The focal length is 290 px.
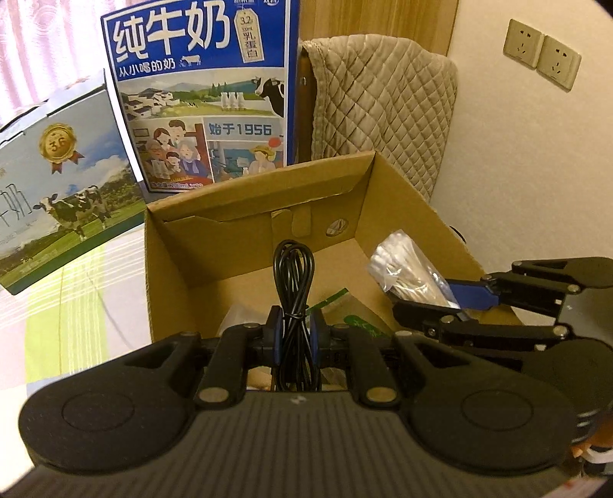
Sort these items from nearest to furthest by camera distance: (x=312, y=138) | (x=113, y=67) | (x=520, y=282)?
(x=520, y=282) → (x=113, y=67) → (x=312, y=138)

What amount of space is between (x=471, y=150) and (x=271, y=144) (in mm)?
526

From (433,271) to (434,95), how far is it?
1.670ft

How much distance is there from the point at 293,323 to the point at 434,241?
13.9 centimetres

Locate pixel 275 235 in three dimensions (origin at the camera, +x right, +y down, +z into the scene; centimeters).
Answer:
(-2.2, -0.8, 27.8)

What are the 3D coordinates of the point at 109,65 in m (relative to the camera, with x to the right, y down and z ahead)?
(-0.223, -0.210, 0.233)

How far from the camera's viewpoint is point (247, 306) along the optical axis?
28.7cm

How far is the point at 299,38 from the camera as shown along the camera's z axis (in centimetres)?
22.8

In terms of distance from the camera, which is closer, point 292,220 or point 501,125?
point 292,220

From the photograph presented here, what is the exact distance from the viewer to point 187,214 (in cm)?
21.8

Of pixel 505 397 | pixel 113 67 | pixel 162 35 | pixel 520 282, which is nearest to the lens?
pixel 505 397

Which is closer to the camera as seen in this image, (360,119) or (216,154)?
(216,154)

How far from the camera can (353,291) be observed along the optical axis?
305mm

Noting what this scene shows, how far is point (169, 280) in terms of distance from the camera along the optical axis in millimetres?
212

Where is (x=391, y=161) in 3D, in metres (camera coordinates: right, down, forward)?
(0.202, -0.177, 0.578)

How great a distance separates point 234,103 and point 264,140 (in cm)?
5.7

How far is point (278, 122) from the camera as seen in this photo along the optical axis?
30.0 cm

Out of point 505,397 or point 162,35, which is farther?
point 162,35

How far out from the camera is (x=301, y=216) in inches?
10.69

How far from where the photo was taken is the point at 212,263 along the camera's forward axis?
0.277 m

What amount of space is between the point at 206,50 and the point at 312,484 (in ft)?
1.059

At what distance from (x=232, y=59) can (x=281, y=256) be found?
0.217 meters

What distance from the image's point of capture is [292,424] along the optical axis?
5.1cm
